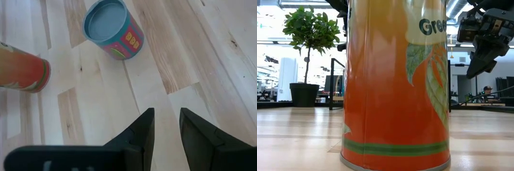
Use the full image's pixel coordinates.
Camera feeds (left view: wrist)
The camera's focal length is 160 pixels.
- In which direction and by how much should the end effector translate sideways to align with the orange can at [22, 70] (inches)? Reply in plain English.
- With respect to the gripper tips, the lateral displacement of the orange can at [22, 70] is 8.3 in left.
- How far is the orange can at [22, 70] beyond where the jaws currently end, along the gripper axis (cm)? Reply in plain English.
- Ignoring sideways offset, the orange can at [22, 70] is ahead of the fingertips along the gripper's pointing direction by 13.9 cm.
